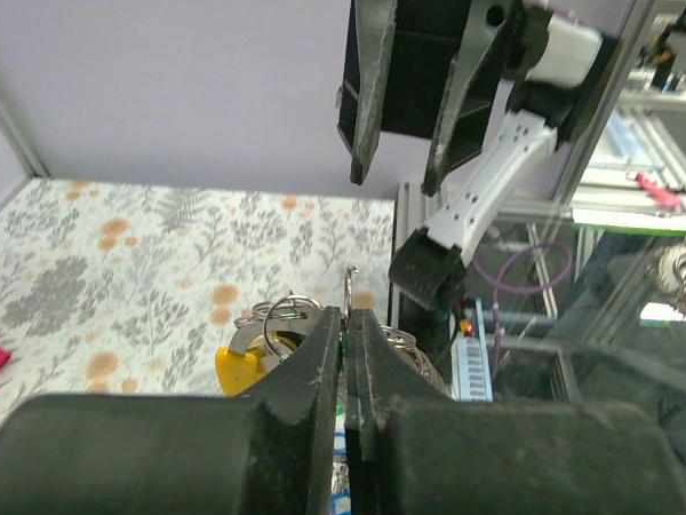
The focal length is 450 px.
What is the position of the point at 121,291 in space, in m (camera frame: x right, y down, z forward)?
(-0.331, 0.050, 0.669)

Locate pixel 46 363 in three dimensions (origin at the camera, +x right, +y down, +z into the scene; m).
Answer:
(-0.388, 0.138, 0.584)

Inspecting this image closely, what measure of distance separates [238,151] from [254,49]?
195 mm

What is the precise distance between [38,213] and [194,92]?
14.10 inches

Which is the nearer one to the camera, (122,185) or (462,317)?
(462,317)

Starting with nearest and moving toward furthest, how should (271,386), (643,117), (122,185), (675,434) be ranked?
(271,386)
(675,434)
(122,185)
(643,117)

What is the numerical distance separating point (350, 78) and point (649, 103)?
1171mm

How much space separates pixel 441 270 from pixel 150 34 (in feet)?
1.927

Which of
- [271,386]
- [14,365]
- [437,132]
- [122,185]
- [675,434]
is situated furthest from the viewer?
[122,185]

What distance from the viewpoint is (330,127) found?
0.782m

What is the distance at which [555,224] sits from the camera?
77.7cm

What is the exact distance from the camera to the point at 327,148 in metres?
0.811

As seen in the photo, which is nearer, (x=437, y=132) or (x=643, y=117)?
(x=437, y=132)

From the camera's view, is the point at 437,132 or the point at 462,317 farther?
the point at 462,317

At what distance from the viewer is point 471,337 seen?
608mm

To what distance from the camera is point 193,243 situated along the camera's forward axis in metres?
0.740

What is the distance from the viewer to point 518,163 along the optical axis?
20.08 inches

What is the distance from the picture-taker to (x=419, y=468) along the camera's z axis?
30 mm

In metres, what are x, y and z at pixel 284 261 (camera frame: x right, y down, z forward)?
(-0.093, 0.006, 0.708)

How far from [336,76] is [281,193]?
26.5cm

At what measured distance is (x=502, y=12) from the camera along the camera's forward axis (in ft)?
0.590

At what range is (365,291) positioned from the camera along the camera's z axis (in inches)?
26.15

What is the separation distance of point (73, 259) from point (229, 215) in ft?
0.834
